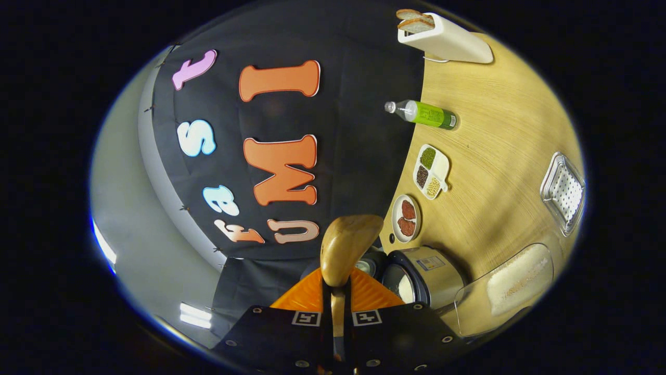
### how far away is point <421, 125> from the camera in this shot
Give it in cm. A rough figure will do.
51 cm

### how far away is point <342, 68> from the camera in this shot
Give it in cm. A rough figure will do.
42 cm

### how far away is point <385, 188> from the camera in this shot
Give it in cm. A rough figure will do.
78 cm

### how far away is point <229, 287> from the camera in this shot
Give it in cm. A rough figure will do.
97 cm

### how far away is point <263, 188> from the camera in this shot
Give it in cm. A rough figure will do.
74 cm

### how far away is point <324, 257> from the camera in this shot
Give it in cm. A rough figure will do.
10 cm

